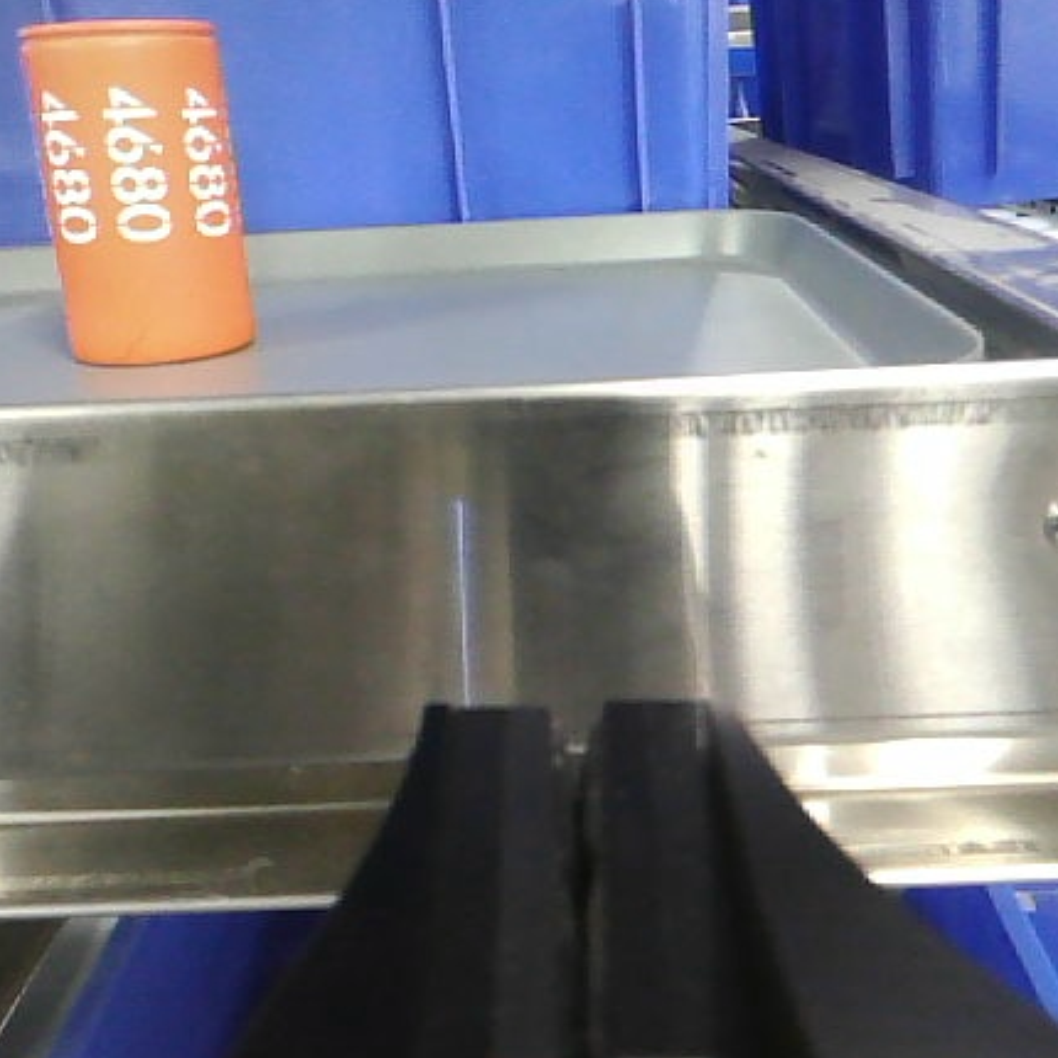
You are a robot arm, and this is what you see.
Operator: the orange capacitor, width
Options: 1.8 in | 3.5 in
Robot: 1.8 in
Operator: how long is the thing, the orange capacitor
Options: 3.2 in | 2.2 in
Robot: 3.2 in
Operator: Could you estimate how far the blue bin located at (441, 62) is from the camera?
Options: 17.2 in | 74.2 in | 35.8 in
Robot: 17.2 in
